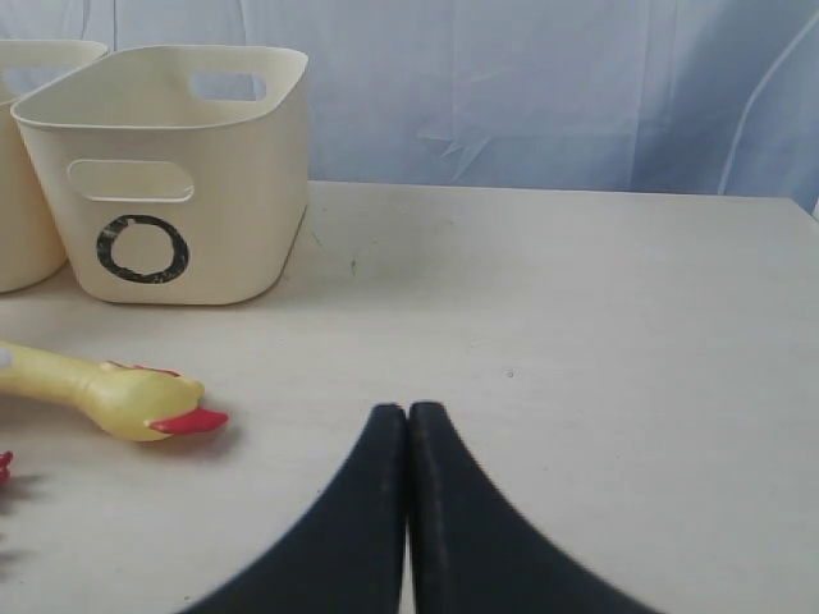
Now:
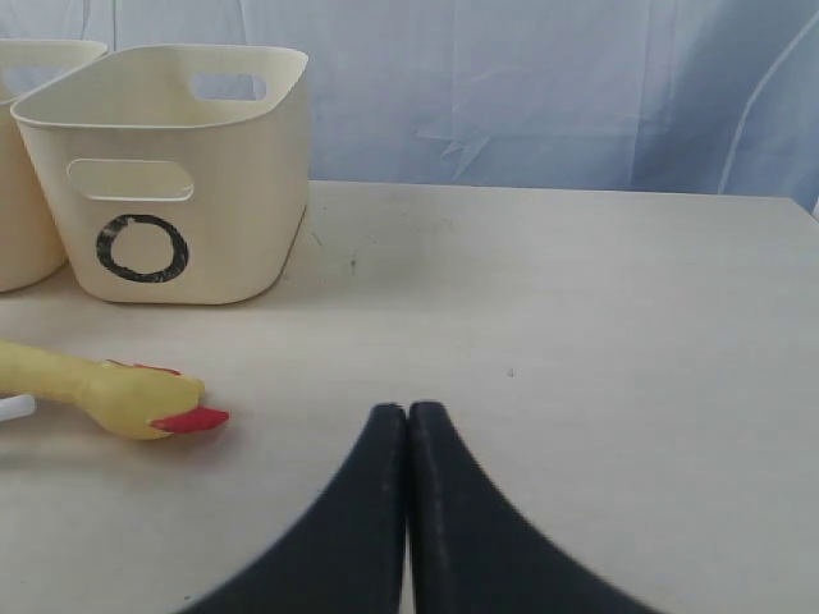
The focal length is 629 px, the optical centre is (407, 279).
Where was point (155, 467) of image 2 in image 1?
[155, 468]
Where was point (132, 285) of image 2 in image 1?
[132, 286]
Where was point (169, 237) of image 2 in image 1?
[169, 237]
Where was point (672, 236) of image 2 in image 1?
[672, 236]
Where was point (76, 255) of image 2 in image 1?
[76, 255]
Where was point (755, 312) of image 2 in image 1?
[755, 313]
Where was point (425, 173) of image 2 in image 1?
[425, 173]
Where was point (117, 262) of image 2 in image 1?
[117, 263]
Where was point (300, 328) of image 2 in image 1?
[299, 328]
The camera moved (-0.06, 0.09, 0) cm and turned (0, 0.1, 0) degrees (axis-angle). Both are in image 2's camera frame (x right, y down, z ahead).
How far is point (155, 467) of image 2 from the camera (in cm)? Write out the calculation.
Match in image 1: (155, 468)
Lens distortion: small
Without the rotation = (155, 468) rotated by (0, -0.1, 0) degrees = (154, 468)
Disparity in x = 154 − 155 = -1 px, too small to triangulate
Estimated depth ≈ 35.3 cm
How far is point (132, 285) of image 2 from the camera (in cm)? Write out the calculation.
Match in image 1: (132, 286)
Lens distortion: small
Without the rotation = (132, 286) rotated by (0, -0.1, 0) degrees = (131, 286)
Disparity in x = 131 − 132 = -1 px, too small to triangulate
Estimated depth ≈ 47.7 cm
